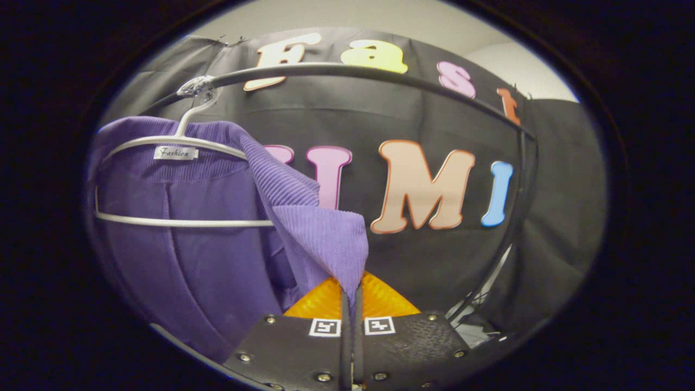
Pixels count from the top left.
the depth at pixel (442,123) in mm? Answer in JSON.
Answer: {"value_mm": 451}
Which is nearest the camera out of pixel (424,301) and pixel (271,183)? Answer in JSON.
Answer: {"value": "pixel (271,183)"}
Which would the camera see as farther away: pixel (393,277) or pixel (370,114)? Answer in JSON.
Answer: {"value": "pixel (393,277)"}
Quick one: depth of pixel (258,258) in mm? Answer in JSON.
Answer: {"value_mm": 173}
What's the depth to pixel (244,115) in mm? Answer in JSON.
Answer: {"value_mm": 421}
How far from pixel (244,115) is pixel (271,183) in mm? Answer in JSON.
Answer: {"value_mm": 501}
